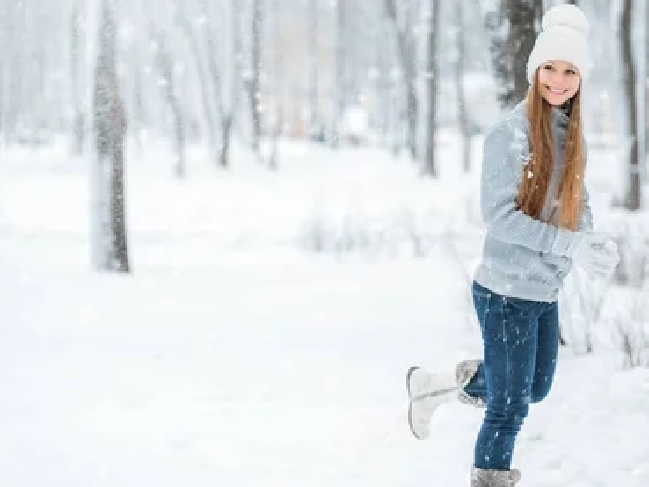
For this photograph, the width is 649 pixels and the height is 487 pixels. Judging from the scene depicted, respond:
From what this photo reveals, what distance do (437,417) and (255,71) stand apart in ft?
63.7

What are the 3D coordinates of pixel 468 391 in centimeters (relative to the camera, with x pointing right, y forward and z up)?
(58, 390, -59)

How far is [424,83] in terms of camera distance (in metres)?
20.5

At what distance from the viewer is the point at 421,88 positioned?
67.8 ft

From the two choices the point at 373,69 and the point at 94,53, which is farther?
the point at 373,69

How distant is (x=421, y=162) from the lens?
21.5 meters

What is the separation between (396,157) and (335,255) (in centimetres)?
1563

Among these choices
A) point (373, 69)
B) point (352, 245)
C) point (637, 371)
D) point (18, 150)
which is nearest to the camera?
point (637, 371)

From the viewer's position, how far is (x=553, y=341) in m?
3.54

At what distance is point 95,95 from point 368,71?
38.8 meters

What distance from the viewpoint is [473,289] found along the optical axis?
3.50 metres

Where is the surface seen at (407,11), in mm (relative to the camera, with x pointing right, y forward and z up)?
(2143, 25075, 6018)

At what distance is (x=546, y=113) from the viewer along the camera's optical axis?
338 centimetres

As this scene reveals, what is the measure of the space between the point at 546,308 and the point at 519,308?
0.14 m

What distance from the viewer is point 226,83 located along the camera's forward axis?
23860mm

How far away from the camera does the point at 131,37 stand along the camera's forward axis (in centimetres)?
2736

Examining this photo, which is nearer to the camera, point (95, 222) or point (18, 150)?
point (95, 222)

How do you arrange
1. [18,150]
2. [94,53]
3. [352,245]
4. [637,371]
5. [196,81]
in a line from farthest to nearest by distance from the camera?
[18,150] > [196,81] > [352,245] > [94,53] > [637,371]

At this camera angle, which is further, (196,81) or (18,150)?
(18,150)

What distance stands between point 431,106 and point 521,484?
1729 cm

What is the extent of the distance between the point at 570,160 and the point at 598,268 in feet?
1.27

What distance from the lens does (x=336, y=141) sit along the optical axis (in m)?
29.1

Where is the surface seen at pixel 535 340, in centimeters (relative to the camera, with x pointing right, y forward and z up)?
(74, 341, -34)
